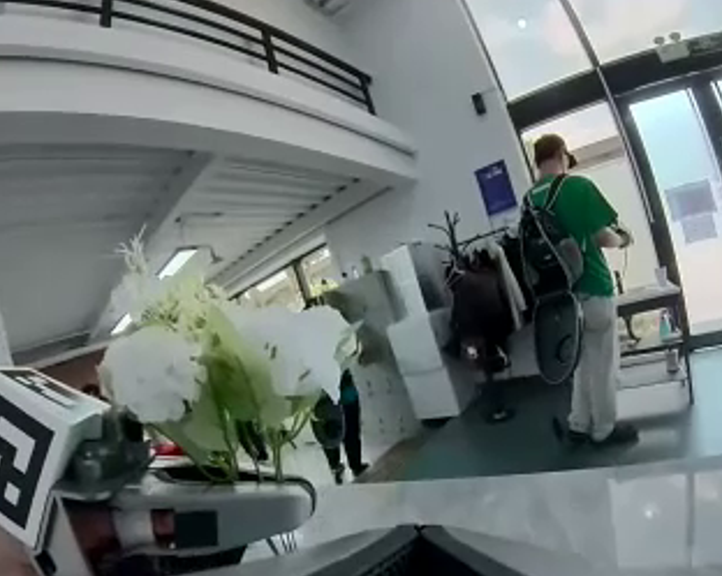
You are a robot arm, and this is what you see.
**What is the distance between the camera and the standing person near 586,292?**
The depth is 1.55 meters.

**What is the distance between the camera and the point at 218,137?**
The depth is 2.02 meters.

**What is the distance between the camera and the point at 167,211?**
The depth is 2.73 meters.

